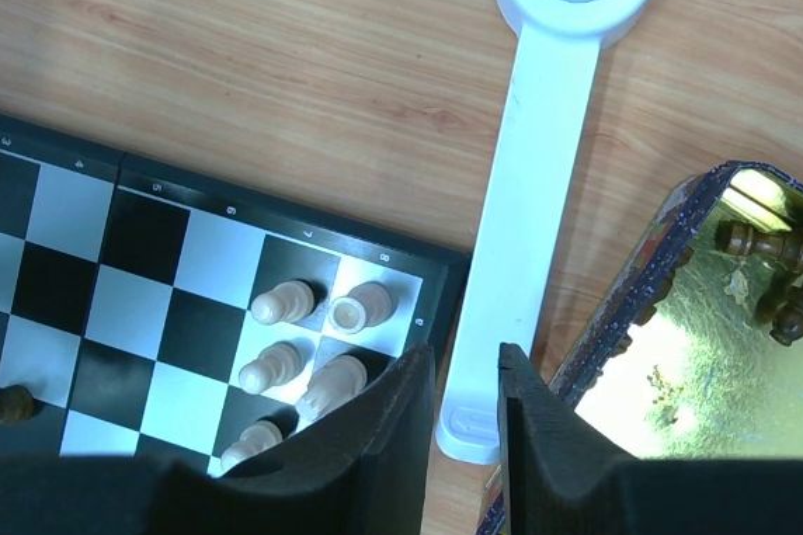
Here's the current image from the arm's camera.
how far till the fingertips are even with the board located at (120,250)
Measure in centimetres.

Close to 8.2 centimetres.

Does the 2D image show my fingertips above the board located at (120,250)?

No.

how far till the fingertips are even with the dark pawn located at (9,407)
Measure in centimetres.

Close to 3.4 centimetres.

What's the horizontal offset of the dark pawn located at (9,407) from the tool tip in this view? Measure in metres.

Roughly 0.185 metres to the left for the dark pawn located at (9,407).

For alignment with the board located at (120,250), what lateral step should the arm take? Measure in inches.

Something like 5.6 inches to the left.

